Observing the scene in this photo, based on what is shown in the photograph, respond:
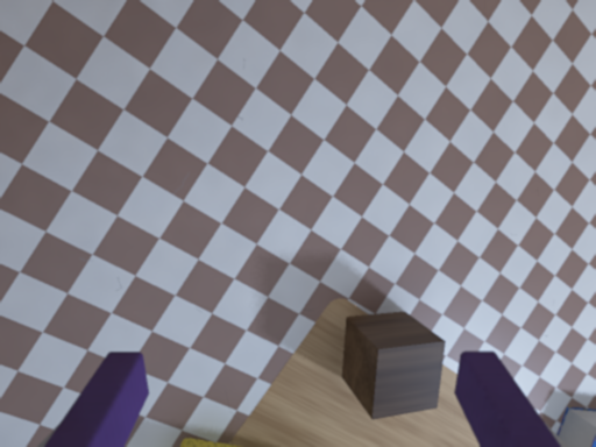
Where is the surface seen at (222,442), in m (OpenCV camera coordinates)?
(-0.048, 0.140, 0.260)

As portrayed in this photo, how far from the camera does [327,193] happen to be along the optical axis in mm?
247

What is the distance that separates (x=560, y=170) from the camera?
0.298m

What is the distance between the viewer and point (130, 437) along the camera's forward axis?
0.241 metres

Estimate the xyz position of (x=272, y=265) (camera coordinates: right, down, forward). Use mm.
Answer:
(-15, 26, 246)

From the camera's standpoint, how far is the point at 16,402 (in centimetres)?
21.8

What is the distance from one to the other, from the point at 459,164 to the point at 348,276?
0.105 meters

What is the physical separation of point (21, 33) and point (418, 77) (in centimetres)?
21.0

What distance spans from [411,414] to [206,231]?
8.12 inches

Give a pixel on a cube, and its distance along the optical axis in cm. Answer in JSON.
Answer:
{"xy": [392, 363], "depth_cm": 23.2}

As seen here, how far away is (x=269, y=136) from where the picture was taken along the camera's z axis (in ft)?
0.753

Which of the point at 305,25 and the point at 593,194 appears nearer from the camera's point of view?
the point at 305,25

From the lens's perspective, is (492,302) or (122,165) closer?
(122,165)

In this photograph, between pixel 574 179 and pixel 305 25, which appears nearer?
pixel 305 25

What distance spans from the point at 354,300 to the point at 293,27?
6.64 inches

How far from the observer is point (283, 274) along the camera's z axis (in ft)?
0.816

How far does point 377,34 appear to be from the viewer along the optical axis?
23.6cm

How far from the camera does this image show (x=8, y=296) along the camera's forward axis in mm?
206
